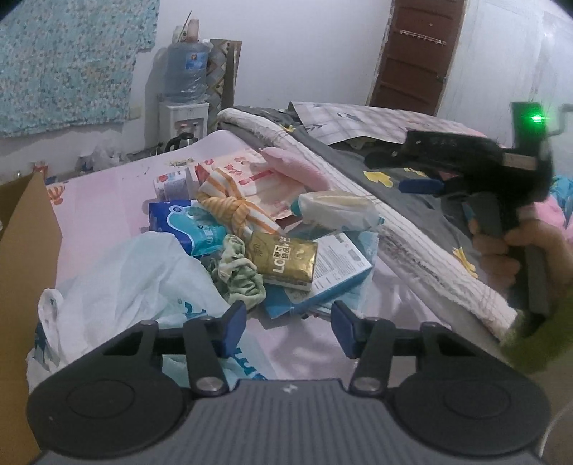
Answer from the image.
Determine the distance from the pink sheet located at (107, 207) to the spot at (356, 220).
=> 39.8cm
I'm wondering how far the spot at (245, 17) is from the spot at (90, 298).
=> 196.3cm
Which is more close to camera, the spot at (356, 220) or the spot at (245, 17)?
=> the spot at (356, 220)
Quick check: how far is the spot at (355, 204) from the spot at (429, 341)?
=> 27.1cm
